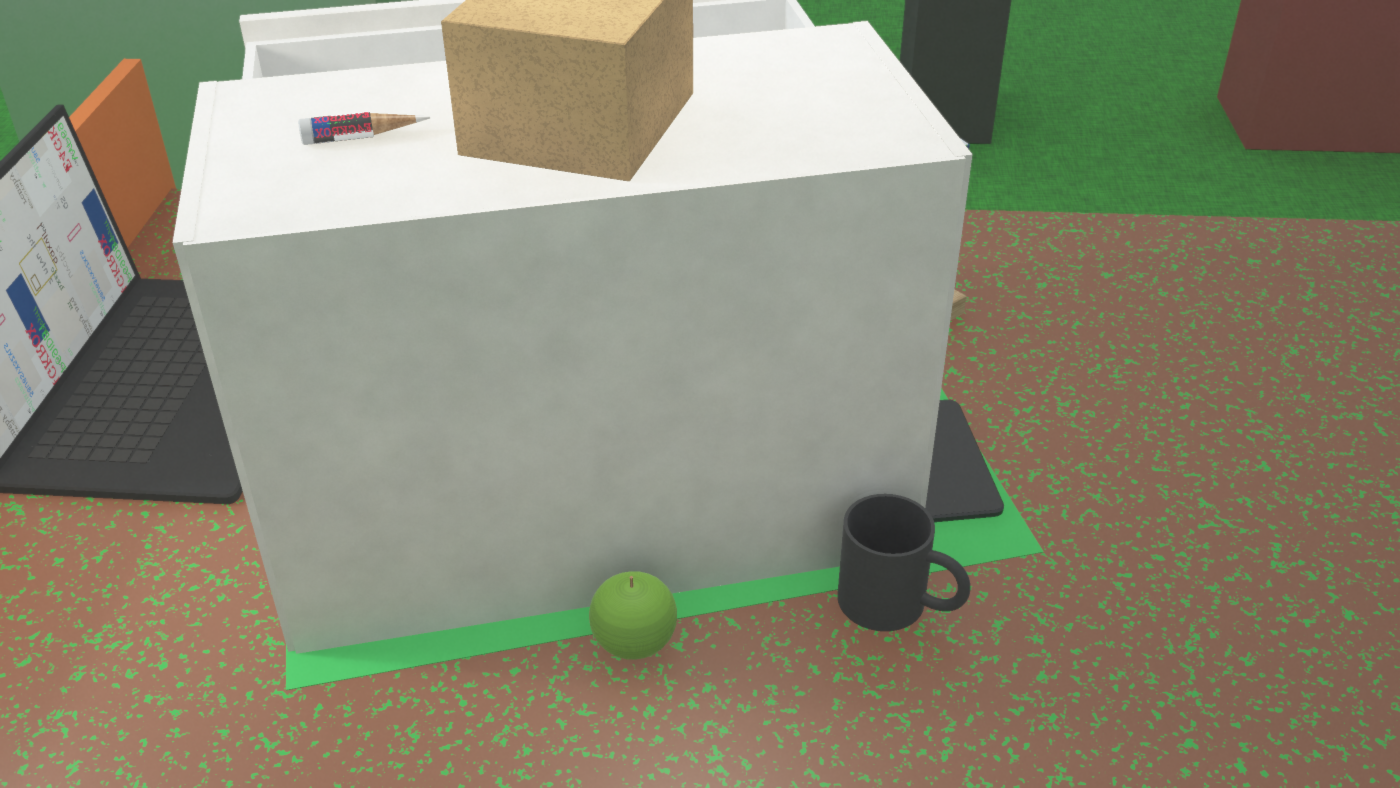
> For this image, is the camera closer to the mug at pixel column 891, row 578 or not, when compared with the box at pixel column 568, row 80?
no
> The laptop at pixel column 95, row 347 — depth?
54.3 inches
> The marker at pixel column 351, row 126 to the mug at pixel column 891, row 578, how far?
20.5 inches
